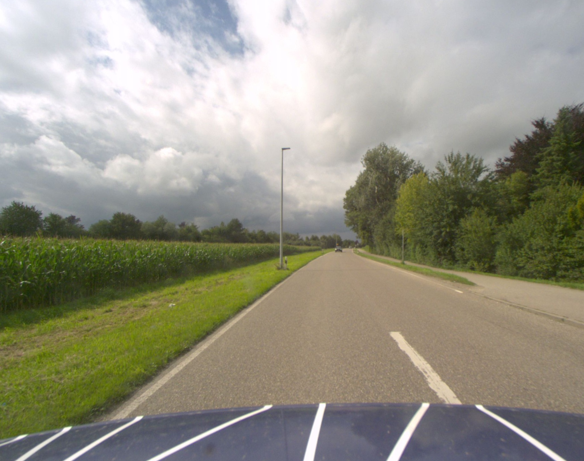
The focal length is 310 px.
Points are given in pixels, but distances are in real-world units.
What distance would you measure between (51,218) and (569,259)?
97.1m

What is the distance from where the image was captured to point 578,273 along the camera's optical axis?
484 inches

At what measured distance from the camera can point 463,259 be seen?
2278 cm

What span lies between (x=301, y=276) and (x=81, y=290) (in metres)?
9.66

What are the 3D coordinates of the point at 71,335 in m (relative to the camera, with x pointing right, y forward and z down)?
(-4.59, 6.86, 2.24)

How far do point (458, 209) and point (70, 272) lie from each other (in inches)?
929

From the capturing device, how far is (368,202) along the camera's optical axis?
6206 centimetres

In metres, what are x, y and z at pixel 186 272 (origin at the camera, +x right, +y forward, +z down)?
(-6.16, 18.98, 2.56)

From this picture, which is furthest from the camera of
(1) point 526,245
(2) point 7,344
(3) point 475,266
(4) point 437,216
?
(4) point 437,216

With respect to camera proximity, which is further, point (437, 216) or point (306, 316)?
point (437, 216)

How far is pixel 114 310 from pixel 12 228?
3399 inches

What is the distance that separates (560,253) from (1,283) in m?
21.3

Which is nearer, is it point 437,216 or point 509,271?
point 509,271

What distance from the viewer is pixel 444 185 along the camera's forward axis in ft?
78.7

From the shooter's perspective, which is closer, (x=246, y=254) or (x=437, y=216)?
(x=437, y=216)

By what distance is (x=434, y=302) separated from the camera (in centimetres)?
802

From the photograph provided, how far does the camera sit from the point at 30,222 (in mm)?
76709

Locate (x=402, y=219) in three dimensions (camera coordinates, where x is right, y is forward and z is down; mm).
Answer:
(13963, 36707, -1279)

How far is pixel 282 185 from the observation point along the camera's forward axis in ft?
67.5

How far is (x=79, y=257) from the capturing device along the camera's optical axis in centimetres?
1106

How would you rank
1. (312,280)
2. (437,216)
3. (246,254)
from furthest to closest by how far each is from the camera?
(246,254) > (437,216) > (312,280)

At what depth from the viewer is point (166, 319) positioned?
7852mm

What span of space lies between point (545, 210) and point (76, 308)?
73.9 ft
